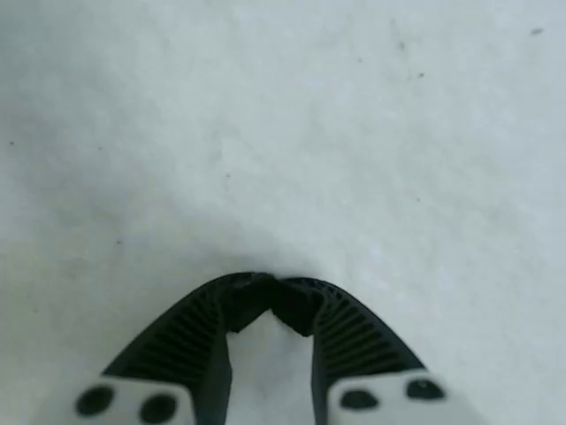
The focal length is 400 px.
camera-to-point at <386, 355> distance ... 0.089 m
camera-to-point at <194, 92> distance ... 0.129 m
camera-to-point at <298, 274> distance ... 0.141 m
